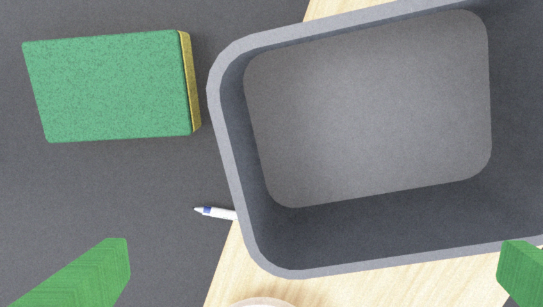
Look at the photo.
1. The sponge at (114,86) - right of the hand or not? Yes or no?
no
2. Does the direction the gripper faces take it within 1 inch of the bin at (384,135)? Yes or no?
no
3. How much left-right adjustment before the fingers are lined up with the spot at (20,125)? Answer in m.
That's 0.225 metres left.
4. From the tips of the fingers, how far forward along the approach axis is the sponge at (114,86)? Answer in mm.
It's 161 millimetres.
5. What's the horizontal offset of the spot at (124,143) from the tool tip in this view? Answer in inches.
Roughly 5.4 inches left.
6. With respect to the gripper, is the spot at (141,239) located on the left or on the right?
Left for the spot at (141,239).
